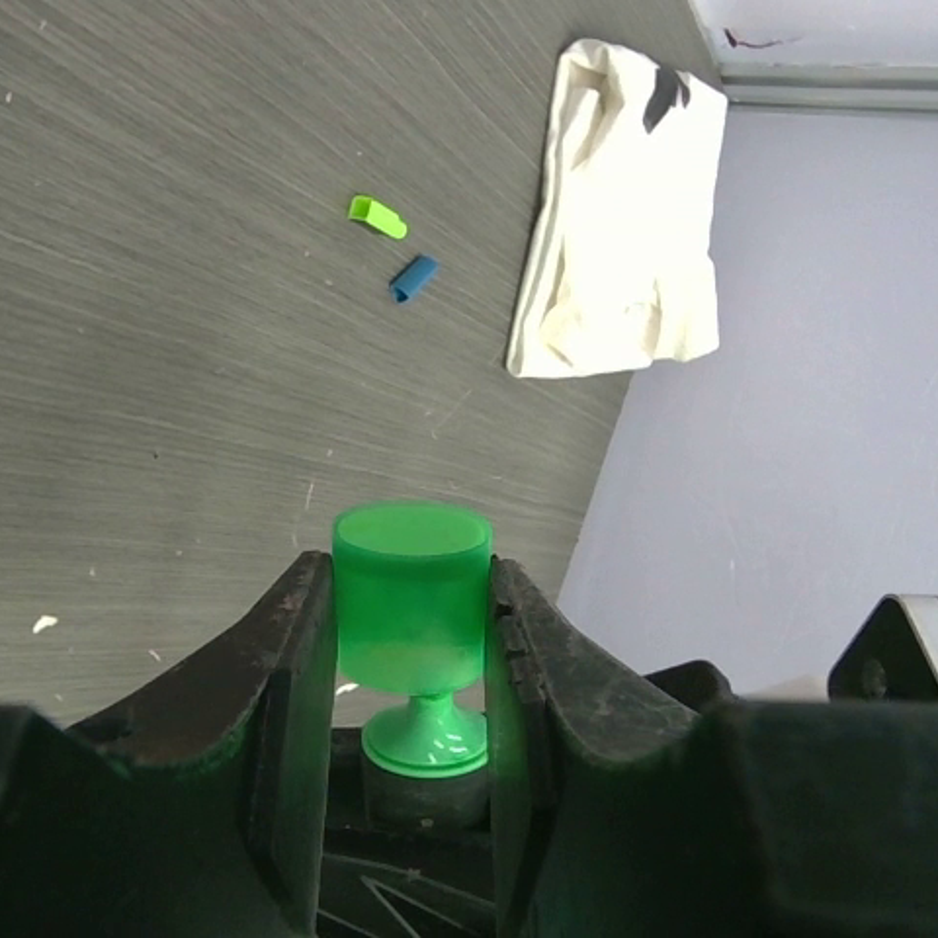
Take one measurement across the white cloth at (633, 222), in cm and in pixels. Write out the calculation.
Physical size ≈ 22.5 cm
Edge pixels: (608, 371), (661, 67)
Apparent size = √((661 - 608)² + (371 - 67)²) = 309 px
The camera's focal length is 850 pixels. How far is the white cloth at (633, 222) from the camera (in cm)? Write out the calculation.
Depth = focal length × physical size / apparent size = 850 × 22.5 / 309 = 61.9 cm
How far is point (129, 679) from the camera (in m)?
0.39
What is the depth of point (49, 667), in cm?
35.1
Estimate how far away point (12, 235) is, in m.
0.29
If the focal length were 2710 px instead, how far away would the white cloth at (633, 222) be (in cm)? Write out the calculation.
Depth = focal length × physical size / apparent size = 2710 × 22.5 / 309 = 197.3 cm
